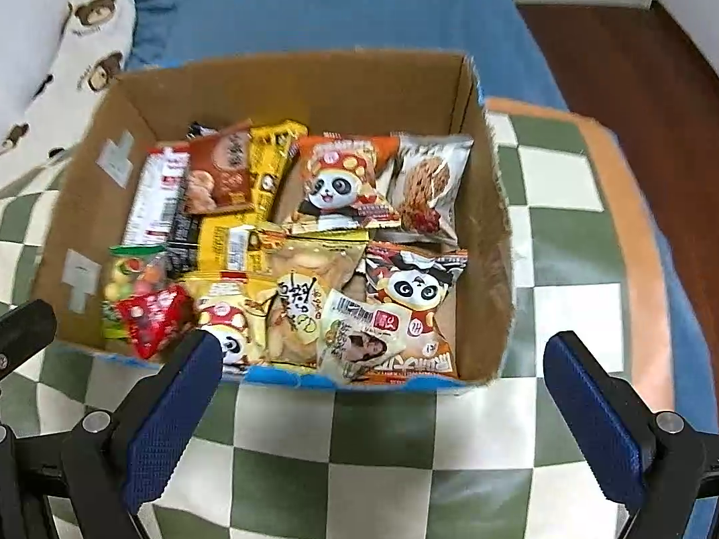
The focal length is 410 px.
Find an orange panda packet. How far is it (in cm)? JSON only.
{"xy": [412, 278], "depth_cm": 30.6}
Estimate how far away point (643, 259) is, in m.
0.33
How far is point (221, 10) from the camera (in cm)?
117.0
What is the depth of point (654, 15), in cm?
173.0
